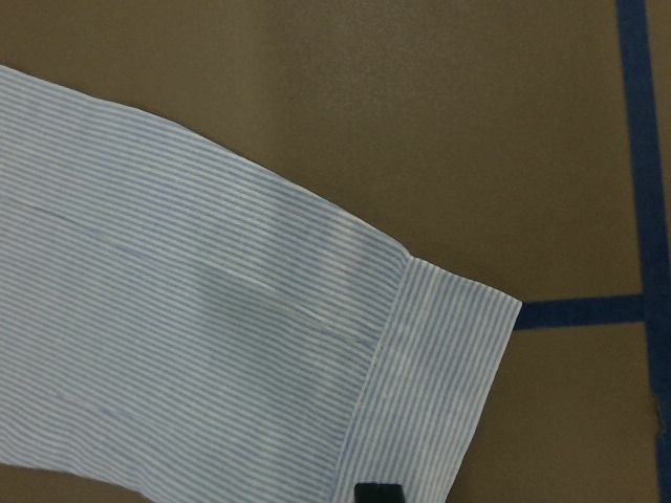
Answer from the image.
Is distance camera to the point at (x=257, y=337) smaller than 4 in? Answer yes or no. no
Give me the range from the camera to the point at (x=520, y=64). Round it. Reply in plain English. From where the picture was taken, the point at (x=520, y=64) is about 7 in away.
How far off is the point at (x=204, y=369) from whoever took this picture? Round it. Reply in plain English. The point at (x=204, y=369) lies at roughly 7 in from the camera.
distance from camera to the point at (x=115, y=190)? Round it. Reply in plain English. The distance from the camera to the point at (x=115, y=190) comes out to 8 in.
